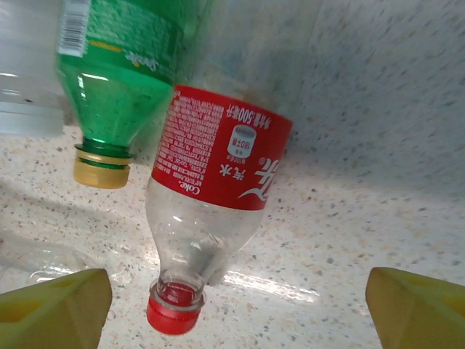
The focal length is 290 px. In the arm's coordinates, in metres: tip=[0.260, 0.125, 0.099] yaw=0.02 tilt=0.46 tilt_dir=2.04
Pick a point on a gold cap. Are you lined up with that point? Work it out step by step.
Gold cap: at (89, 174)
Where the gripper would land: (266, 225)
Error right in the picture ≈ -0.091 m
Error up in the picture ≈ 0.034 m
Picture right, in the arm's axes = (cos(yaw), sin(yaw)) = (cos(0.02), sin(0.02)) = (1.000, 0.020)
Picture up, in the arm's axes = (-sin(yaw), cos(yaw)) = (-0.020, 1.000)
Move = error right * picture right + error up * picture up = -0.091 * (1.000, 0.020) + 0.034 * (-0.020, 1.000) = (-0.092, 0.032) m
Goal = tip + move = (0.260, 0.125) + (-0.092, 0.032) = (0.168, 0.157) m
Distance to move = sqrt((-0.092)^2 + 0.032^2) = 0.097 m
Lined up (within 0.02 m)? 0.097 >= 0.02, so no
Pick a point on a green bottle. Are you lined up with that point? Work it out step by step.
Green bottle: at (118, 46)
Where the gripper would land: (266, 225)
Error right in the picture ≈ -0.061 m
Error up in the picture ≈ 0.094 m
Picture right, in the arm's axes = (cos(yaw), sin(yaw)) = (cos(0.02), sin(0.02)) = (1.000, 0.020)
Picture up, in the arm's axes = (-sin(yaw), cos(yaw)) = (-0.020, 1.000)
Move = error right * picture right + error up * picture up = -0.061 * (1.000, 0.020) + 0.094 * (-0.020, 1.000) = (-0.063, 0.093) m
Goal = tip + move = (0.260, 0.125) + (-0.063, 0.093) = (0.197, 0.218) m
Distance to move = sqrt((-0.063)^2 + 0.093^2) = 0.112 m
Lined up (within 0.02 m)? 0.112 >= 0.02, so no
